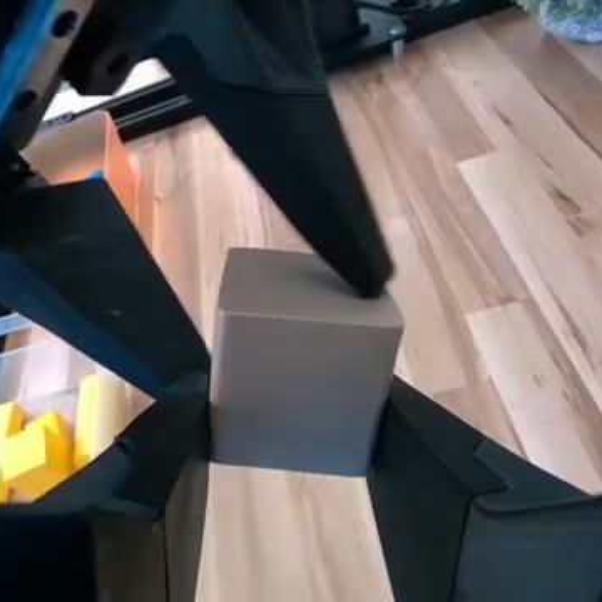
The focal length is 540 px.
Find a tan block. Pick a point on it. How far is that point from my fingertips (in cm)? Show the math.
Where the fingertips would meet: pixel (286, 400), depth ~ 11.0 cm
Tan block: pixel (301, 377), depth ~ 8.9 cm
Forward = object depth - fingertip depth = 8.9 - 11.0 = -2.1 cm
Right of the fingertips ~ 0.1 cm
Down from the fingertips ~ -0.7 cm
Distance = sqrt(forward**2 + right**2 + down**2) = sqrt((-2.1)**2 + 0.1**2 + (-0.7)**2) = 2.2 cm
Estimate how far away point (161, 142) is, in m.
0.601
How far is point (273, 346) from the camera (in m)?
0.088
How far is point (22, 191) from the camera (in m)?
0.143
